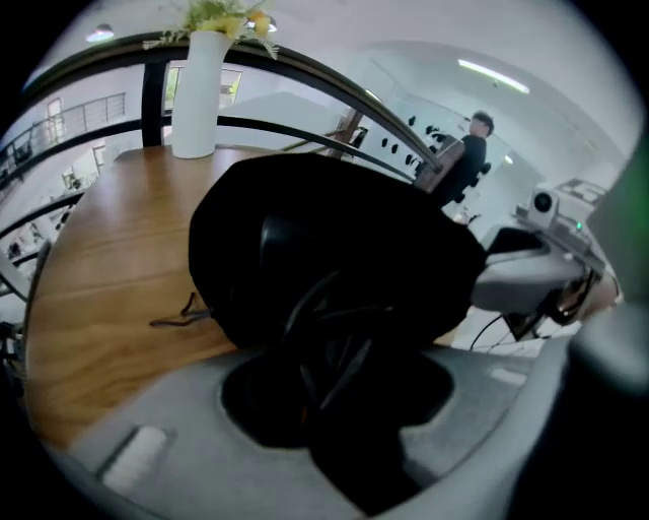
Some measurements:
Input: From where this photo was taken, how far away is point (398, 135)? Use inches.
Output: 23.8 inches
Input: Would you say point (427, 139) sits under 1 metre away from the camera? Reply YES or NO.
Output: NO
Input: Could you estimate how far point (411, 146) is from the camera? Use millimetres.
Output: 706 millimetres
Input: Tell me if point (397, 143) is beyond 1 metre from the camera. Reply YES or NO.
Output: YES
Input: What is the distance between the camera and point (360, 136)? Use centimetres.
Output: 317.2 centimetres
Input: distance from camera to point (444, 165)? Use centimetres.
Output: 103.0 centimetres
